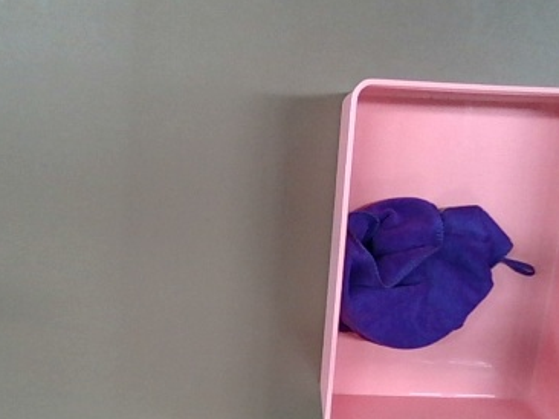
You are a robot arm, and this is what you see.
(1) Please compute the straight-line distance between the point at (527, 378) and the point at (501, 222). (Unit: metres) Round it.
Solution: approx. 0.17 metres
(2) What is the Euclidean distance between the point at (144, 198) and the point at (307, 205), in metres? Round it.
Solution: approx. 0.15 metres
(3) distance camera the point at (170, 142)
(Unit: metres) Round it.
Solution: approx. 0.55 metres
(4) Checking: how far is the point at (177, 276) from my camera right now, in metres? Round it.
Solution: approx. 0.57 metres
